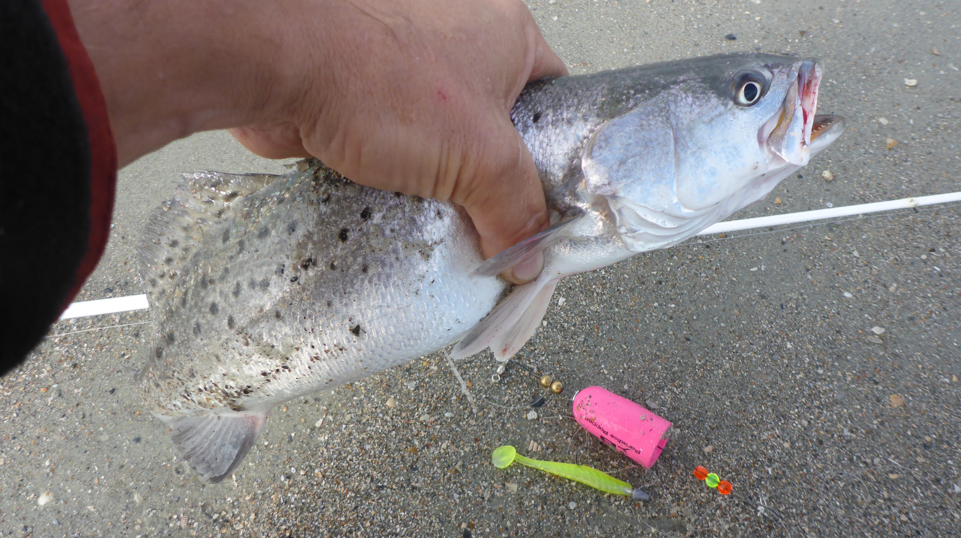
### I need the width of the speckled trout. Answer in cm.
7.8 cm.

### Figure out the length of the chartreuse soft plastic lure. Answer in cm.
8.5 cm.

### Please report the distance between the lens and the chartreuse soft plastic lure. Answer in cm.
29.0 cm.

